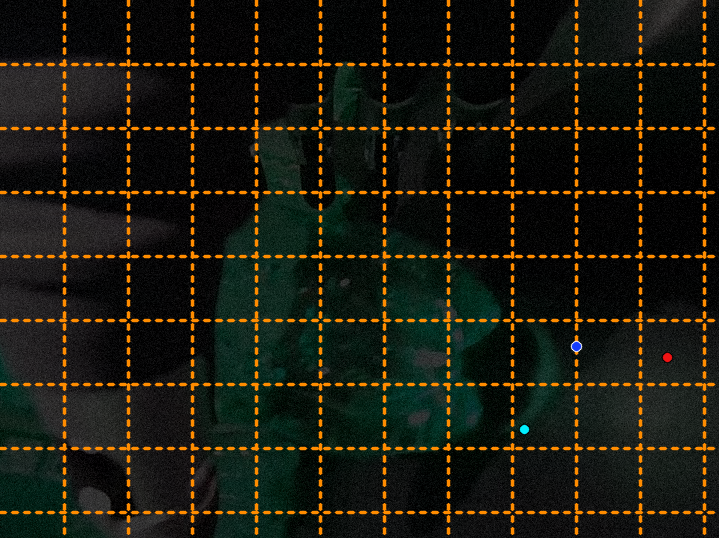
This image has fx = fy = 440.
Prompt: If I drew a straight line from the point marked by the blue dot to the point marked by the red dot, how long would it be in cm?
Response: 1.9

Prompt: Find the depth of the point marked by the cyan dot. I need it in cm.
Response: 12.6

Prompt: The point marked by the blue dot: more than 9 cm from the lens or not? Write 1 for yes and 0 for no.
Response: 1

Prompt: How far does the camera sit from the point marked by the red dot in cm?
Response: 11.0

